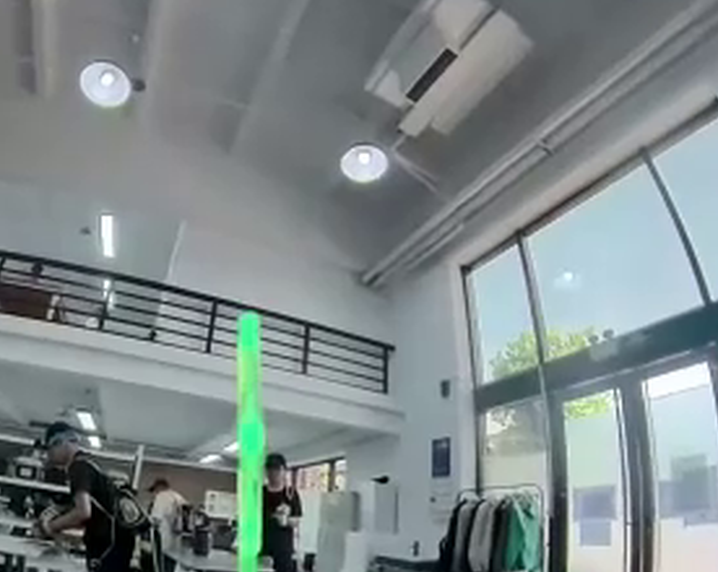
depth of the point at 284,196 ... 6.27 metres
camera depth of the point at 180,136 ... 5.66 metres
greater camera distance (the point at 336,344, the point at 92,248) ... the point at 92,248
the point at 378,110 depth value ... 5.49 metres
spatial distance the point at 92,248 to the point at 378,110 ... 5.57 metres
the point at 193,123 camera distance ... 5.53 metres
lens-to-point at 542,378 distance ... 4.14 metres
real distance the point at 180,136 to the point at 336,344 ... 3.86 metres
